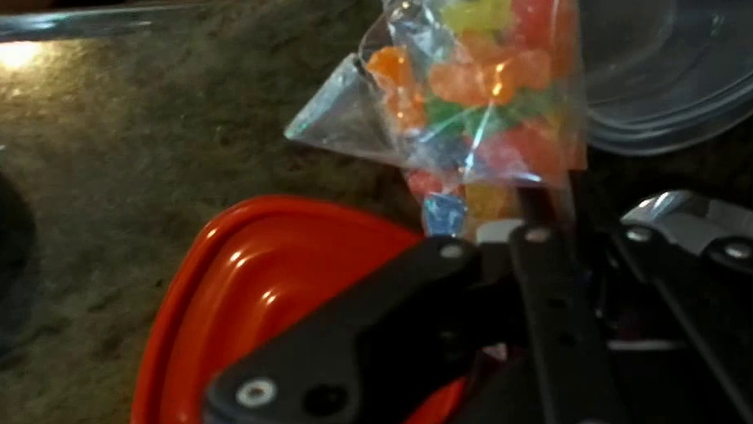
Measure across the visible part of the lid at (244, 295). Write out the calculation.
Real size ≈ 13.0 cm
Opposite edges: (133, 398), (341, 206)
Size in the image = √((341 - 133)² + (398 - 206)²) = 283 px
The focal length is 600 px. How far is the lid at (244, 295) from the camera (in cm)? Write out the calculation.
Distance from the camera = focal length × real size / size in the image = 600 × 13.0 / 283 = 27.6 cm
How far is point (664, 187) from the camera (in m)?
0.36
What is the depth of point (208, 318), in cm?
28.9
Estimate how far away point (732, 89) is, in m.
0.27
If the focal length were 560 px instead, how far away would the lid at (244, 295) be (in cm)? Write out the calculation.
Distance from the camera = focal length × real size / size in the image = 560 × 13.0 / 283 = 25.7 cm
